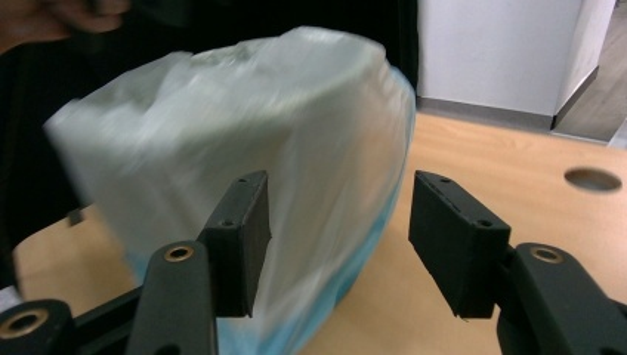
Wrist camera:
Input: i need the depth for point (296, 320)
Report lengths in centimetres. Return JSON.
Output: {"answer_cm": 18.4}
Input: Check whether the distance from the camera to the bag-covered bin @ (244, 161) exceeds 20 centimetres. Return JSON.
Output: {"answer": false}
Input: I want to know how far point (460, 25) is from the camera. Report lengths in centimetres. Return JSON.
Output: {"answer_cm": 164.3}
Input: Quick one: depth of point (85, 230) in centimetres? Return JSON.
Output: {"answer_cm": 45.6}
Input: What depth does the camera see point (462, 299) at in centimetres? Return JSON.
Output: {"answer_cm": 7.4}
